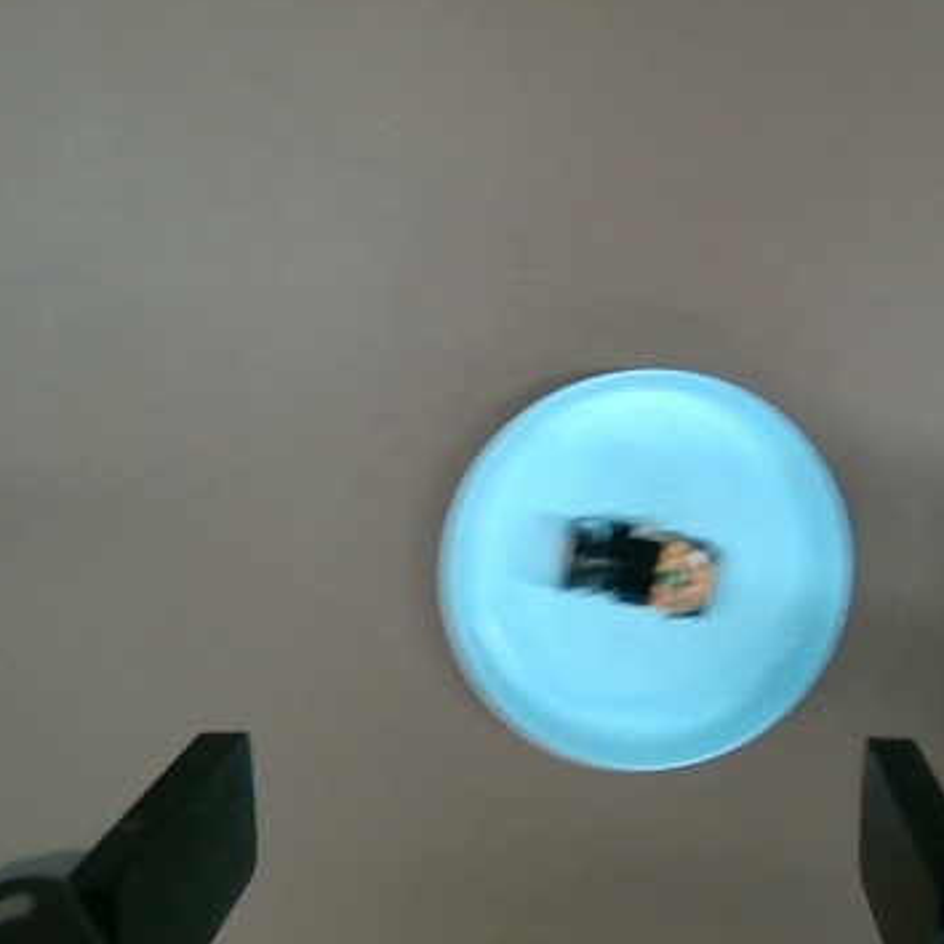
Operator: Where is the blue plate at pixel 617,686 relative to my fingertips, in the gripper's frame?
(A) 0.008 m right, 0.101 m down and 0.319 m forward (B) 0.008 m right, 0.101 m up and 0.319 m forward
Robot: (A)
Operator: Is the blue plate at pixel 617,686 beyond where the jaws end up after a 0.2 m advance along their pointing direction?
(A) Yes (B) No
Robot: (A)
